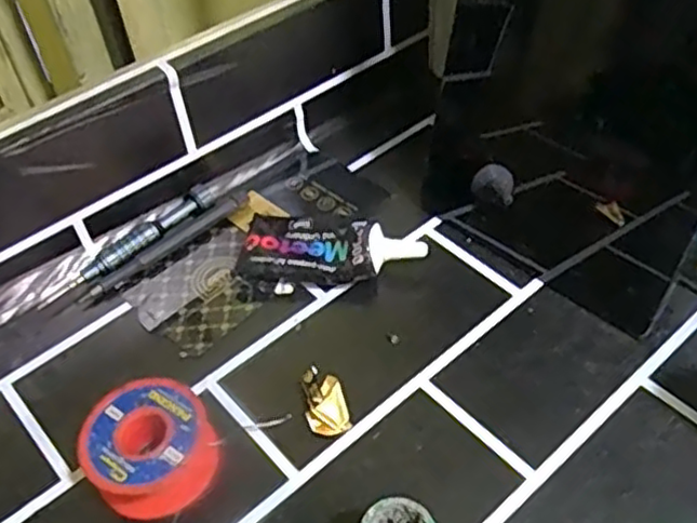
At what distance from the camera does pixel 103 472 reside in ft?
0.990

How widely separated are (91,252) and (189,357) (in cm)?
9.1

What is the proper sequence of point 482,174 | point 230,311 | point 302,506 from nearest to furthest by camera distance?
point 302,506 < point 230,311 < point 482,174

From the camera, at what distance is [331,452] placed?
33.0cm

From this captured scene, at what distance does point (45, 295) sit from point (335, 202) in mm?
170

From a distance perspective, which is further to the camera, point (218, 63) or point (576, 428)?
point (218, 63)

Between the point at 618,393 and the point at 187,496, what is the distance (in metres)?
0.202

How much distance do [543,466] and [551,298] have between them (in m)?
0.098

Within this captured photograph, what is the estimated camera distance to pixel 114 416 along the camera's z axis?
0.318m

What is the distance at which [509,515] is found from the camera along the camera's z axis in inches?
12.05

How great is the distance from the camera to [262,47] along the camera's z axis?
0.419 m

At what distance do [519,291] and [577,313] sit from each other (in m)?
0.032

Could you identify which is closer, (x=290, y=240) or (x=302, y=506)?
(x=302, y=506)

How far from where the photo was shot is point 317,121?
18.51 inches

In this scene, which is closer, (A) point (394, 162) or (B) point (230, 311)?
(B) point (230, 311)

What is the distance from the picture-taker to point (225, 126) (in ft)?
1.407

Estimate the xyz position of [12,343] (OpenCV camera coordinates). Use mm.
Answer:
(-173, 42, 376)

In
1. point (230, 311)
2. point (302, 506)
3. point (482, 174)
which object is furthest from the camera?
point (482, 174)

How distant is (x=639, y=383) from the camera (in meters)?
0.345

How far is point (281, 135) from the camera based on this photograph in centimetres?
45.8

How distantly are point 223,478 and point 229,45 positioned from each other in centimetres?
23.0

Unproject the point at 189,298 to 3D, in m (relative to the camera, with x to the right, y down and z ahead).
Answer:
(-0.086, 0.020, 0.394)

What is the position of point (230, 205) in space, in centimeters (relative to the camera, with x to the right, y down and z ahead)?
(-7.0, -3.3, 43.1)
